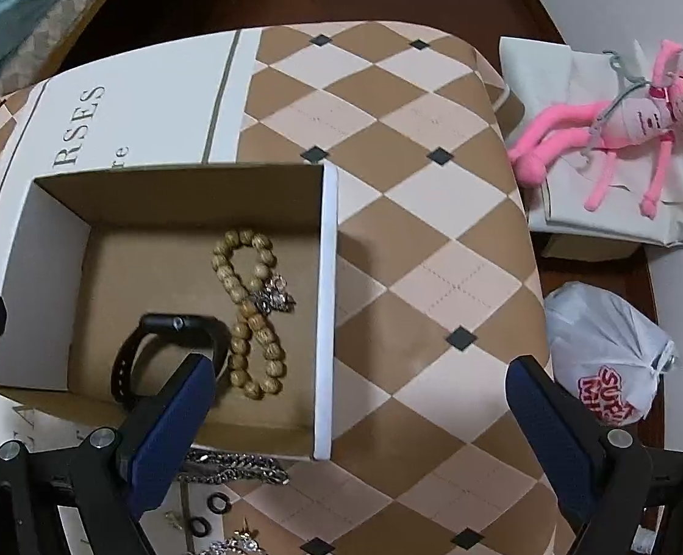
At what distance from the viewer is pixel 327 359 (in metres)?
0.134

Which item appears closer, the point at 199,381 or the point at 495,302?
the point at 199,381

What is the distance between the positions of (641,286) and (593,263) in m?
0.127

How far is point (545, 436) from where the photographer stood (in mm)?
79

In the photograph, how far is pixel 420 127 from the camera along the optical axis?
246 millimetres

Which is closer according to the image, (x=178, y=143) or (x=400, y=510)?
(x=400, y=510)

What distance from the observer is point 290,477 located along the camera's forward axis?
0.606ft

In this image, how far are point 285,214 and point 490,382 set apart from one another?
14.9 centimetres

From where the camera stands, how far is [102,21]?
3.031ft

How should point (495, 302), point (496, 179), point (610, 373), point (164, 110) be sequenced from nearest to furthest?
point (495, 302), point (496, 179), point (164, 110), point (610, 373)

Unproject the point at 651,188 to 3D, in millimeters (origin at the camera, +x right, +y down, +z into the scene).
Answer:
(532, -144, 470)

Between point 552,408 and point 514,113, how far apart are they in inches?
14.89

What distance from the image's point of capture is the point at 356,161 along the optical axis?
238 millimetres

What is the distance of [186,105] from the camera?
0.254 m

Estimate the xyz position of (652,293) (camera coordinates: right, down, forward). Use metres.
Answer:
(0.638, 0.045, 0.580)

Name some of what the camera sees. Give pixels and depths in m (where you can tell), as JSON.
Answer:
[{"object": "black watch", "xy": [155, 352], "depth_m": 0.201}, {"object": "checkered brown cloth", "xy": [411, 218], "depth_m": 0.226}, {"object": "silver chain", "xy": [235, 471]}, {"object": "open cardboard box", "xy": [329, 266], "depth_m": 0.142}, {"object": "pink plush toy", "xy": [619, 126], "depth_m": 0.489}, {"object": "wooden bead bracelet", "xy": [250, 315]}]

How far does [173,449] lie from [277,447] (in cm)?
6.4

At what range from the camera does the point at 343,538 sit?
0.572ft
